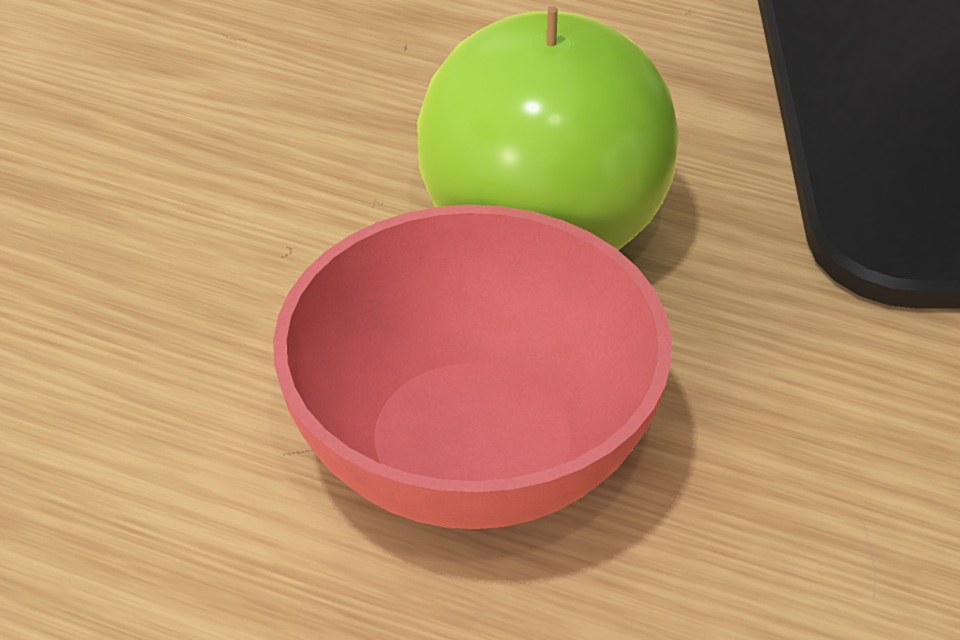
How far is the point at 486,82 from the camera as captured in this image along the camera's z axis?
0.447 metres

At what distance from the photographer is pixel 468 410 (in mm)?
444

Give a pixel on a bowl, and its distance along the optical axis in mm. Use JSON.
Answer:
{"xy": [472, 363], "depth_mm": 455}

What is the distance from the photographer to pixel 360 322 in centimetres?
44.5

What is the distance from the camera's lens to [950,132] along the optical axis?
0.509m

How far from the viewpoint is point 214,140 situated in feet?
1.708

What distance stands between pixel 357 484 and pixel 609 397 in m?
0.070

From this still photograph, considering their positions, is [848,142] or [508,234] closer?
[508,234]

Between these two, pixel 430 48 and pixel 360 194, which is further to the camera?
pixel 430 48

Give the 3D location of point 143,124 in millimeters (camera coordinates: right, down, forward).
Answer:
(-96, -56, 526)

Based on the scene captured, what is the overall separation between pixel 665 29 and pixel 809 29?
4.4 cm

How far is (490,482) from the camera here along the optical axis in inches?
15.17

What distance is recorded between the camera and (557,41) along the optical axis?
0.452 meters

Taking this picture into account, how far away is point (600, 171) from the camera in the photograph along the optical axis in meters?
0.444

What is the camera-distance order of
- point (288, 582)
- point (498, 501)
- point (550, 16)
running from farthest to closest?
point (550, 16), point (288, 582), point (498, 501)

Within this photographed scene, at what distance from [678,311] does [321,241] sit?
0.318 ft

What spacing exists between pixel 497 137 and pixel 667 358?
7.2cm

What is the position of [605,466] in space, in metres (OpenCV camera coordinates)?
(0.027, 0.031, 0.395)
